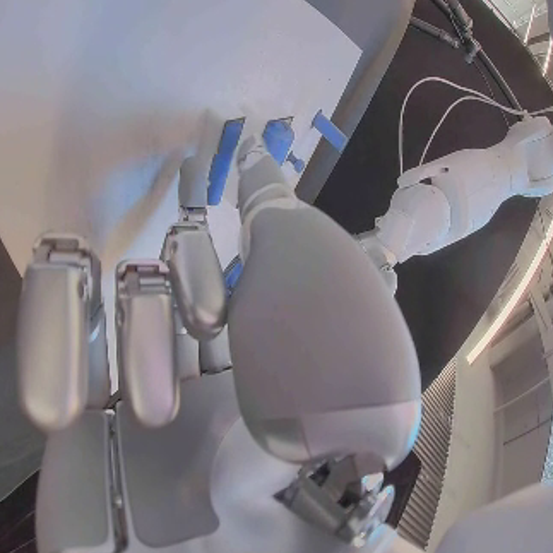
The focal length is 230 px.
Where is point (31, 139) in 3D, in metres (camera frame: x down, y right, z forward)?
(-0.034, -0.081, 0.042)

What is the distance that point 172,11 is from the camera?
0.188ft

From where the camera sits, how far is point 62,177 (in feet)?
0.200

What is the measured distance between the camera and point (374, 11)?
8.10 inches

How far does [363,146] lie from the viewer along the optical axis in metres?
0.722

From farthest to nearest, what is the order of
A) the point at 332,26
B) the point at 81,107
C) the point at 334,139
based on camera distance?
the point at 334,139 > the point at 332,26 > the point at 81,107

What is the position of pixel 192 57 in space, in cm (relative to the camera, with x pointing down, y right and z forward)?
(-7.9, -3.5, 7.9)

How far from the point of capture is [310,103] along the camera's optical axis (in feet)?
0.721

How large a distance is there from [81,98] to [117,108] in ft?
0.054

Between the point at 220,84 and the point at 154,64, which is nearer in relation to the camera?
the point at 154,64

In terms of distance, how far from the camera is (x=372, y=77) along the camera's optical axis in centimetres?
40.4

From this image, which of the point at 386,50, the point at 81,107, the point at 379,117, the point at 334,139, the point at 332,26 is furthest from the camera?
the point at 379,117

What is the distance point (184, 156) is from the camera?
0.118m

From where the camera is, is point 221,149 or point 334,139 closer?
point 221,149

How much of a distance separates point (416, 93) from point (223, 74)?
758 millimetres

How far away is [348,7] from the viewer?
157mm

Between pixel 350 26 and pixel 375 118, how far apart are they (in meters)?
0.571

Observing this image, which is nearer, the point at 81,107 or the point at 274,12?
the point at 81,107

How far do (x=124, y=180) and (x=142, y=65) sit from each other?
1.83 inches

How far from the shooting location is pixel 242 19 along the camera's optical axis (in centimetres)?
8.6

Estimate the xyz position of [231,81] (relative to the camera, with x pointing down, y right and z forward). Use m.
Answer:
(-0.088, -0.023, 0.110)

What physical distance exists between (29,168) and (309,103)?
0.787ft
